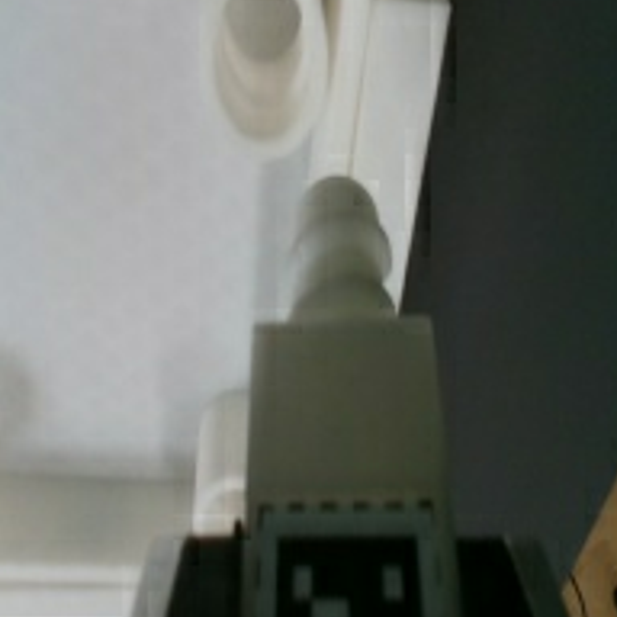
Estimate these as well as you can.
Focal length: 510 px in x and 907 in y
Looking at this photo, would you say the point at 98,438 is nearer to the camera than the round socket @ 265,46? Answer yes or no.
No.

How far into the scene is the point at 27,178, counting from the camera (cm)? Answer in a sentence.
From where the picture was taken, the point at 27,178 is about 16.8 cm away.

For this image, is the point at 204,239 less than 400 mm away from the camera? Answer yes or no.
Yes.

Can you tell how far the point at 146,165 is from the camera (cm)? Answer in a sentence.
The point at 146,165 lies at roughly 17.0 cm from the camera.

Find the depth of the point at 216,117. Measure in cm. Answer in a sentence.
In camera coordinates, the point at 216,117 has a depth of 13.9 cm.

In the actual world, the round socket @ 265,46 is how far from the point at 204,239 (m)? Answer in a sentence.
The distance of the round socket @ 265,46 from the point at 204,239 is about 0.049 m.

